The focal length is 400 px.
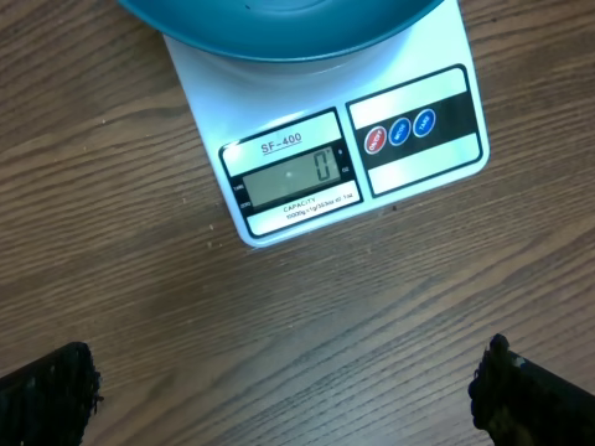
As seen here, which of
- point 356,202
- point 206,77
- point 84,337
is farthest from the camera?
point 84,337

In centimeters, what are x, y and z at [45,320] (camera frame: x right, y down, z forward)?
(-15.9, 6.1, 24.9)

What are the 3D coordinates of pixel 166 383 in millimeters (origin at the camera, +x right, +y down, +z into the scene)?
(-85, 104, 260)

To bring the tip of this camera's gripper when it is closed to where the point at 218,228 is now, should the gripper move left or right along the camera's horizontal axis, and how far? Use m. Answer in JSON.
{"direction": "left", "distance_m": 0.046}

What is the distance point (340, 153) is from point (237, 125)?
5.8cm

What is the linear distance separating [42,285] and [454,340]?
265 millimetres

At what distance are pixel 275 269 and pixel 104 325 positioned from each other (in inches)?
4.48

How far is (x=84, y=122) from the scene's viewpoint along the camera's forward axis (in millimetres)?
233

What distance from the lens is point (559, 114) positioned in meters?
0.24

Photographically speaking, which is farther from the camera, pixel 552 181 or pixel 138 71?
pixel 552 181

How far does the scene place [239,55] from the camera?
0.13m

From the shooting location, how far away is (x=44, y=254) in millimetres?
243

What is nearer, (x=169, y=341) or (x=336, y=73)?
(x=336, y=73)

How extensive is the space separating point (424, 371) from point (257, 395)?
0.11 m

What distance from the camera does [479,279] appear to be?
259 millimetres

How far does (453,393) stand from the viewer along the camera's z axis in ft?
0.89

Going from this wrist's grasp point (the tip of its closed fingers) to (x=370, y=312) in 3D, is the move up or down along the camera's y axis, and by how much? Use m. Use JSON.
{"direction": "down", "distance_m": 0.024}

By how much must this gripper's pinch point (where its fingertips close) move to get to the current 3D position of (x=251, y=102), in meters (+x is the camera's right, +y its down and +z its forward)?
(-0.023, -0.098, 0.119)

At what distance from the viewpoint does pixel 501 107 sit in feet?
0.80

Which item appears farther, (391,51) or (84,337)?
(84,337)

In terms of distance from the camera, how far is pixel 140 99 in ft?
0.76

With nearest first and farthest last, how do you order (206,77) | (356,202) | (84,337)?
(206,77) → (356,202) → (84,337)

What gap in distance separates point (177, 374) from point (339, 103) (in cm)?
19.6

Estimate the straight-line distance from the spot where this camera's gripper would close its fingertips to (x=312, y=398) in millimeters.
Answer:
190

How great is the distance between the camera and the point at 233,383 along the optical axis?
26.2 centimetres

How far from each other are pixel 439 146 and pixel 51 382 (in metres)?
0.21

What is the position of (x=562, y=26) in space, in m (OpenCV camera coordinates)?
(0.157, -0.116, 0.237)
